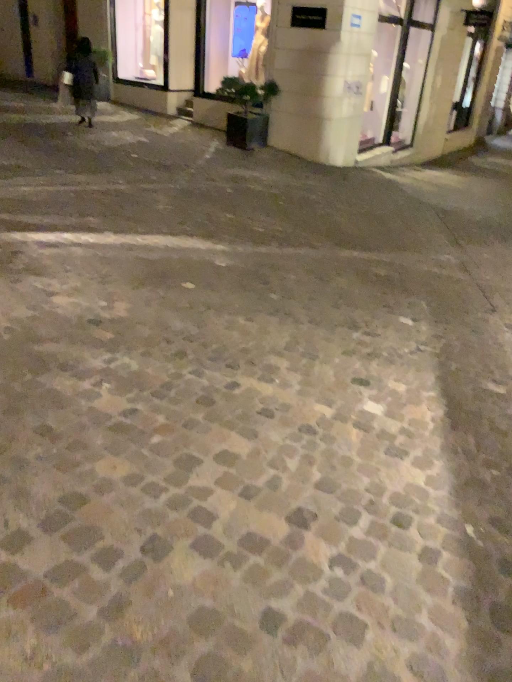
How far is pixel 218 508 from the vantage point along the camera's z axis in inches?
75.2

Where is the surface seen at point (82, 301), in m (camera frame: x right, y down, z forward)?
(-1.05, -0.20, 3.48)

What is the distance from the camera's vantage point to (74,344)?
293cm

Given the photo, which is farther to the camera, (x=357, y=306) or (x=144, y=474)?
(x=357, y=306)

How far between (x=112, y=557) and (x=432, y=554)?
1001 millimetres

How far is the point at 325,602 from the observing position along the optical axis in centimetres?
160

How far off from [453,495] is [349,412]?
2.07 ft

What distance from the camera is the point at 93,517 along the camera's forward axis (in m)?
1.79

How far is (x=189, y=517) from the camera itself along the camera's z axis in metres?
1.85

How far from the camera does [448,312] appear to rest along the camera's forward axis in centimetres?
425

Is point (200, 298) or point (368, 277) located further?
point (368, 277)

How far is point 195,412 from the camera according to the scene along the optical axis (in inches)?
96.3

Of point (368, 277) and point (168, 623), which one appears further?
point (368, 277)

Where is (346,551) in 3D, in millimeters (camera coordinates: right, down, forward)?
(290, 689, 1795)

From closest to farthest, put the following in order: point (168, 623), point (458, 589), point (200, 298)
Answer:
point (168, 623) < point (458, 589) < point (200, 298)

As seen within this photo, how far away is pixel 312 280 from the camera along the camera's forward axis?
451 centimetres

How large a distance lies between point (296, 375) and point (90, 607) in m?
1.65

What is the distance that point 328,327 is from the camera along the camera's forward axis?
362 cm

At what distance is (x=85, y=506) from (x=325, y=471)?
2.91 ft

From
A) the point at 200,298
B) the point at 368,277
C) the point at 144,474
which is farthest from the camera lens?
the point at 368,277

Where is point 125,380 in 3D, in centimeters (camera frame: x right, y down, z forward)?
(-60, 22, 263)

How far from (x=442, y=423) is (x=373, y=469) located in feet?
1.95

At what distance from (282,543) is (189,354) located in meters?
1.37
